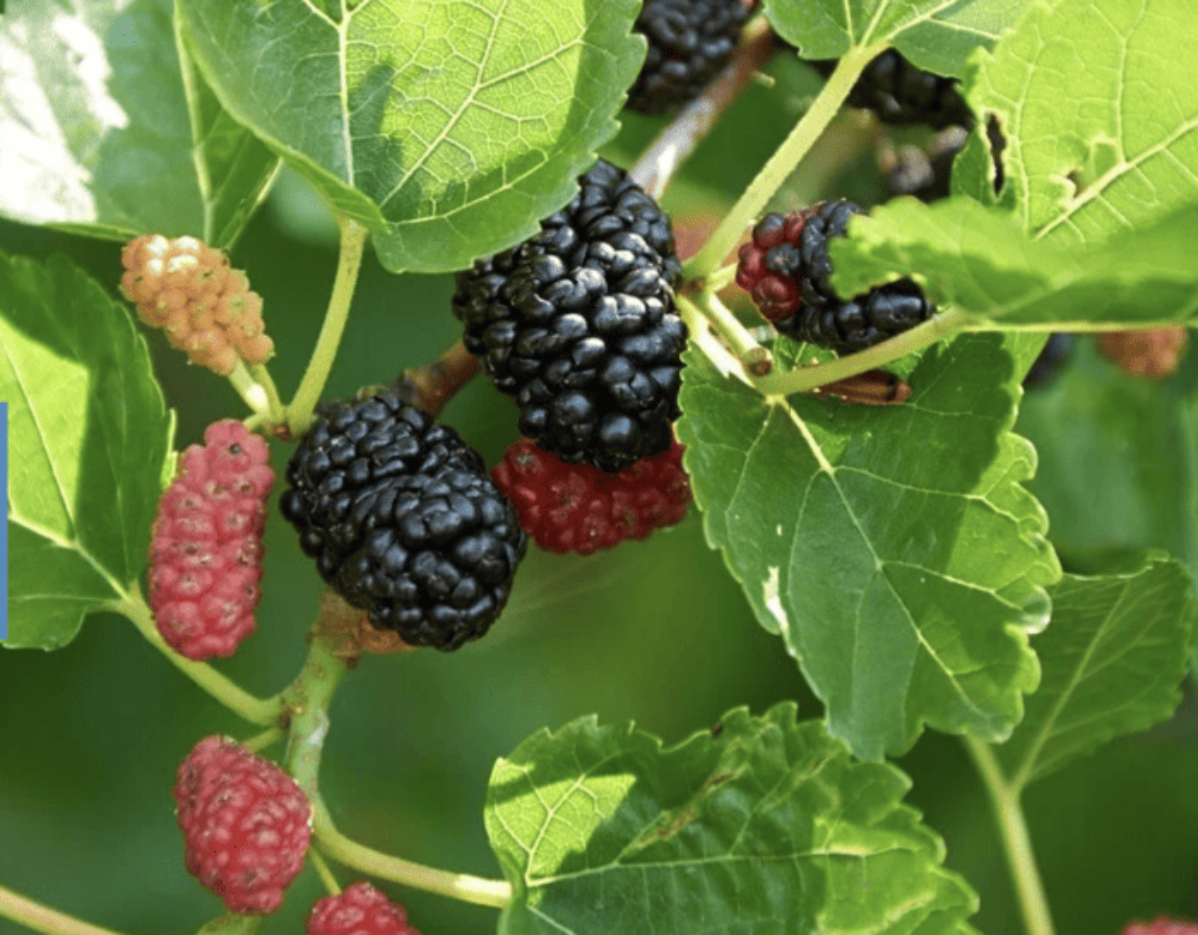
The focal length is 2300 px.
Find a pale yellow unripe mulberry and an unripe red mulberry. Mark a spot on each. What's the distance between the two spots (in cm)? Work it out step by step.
Pale yellow unripe mulberry: pixel (195, 300), depth ≈ 18.6 cm
Unripe red mulberry: pixel (211, 543), depth ≈ 18.3 cm
Gap in the image plane ≈ 2.0 cm
Depth gap = 18.6 − 18.3 = 0.3 cm
Distance = √(gap in the image plane² + depth gap²) = √(2.0² + 0.3²) = 2.0 cm
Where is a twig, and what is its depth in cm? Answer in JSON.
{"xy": [704, 110], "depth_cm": 22.2}
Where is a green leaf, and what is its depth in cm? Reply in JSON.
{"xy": [712, 834], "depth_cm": 18.7}
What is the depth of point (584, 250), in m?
0.183
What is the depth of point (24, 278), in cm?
19.1
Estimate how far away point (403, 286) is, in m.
0.258
